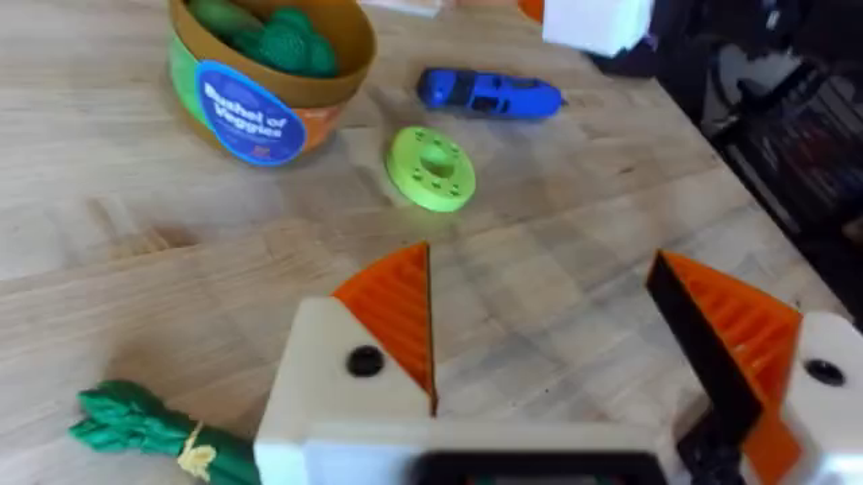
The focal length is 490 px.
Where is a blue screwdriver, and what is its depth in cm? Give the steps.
Pixel: (488, 93)
Edges: (487, 116), (492, 73)
Size in the image = √((492 - 487)² + (116 - 73)²) = 43 px
Real size ≈ 4.5 cm
Depth = focal length × real size / size in the image = 490 × 4.5 / 43 = 51.3 cm
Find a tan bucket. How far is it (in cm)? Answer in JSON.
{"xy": [256, 115], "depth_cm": 32.0}
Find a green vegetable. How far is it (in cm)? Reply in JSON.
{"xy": [135, 429], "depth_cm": 23.5}
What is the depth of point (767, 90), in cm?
163.4
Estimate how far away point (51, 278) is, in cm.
26.9
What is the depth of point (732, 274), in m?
0.67
